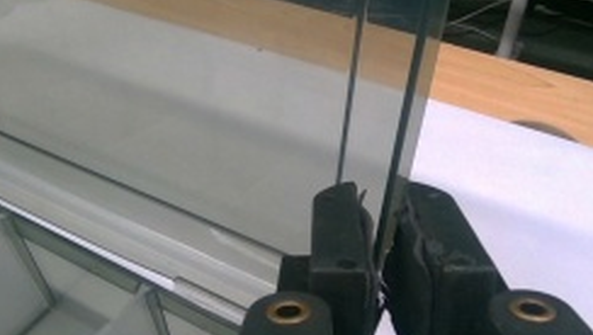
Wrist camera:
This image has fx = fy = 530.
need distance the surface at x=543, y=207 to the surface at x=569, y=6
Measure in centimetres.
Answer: I get 189 cm.
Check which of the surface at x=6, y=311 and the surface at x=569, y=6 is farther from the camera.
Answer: The surface at x=569, y=6 sits farther back.
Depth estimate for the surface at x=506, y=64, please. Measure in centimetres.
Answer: That's 33 cm.
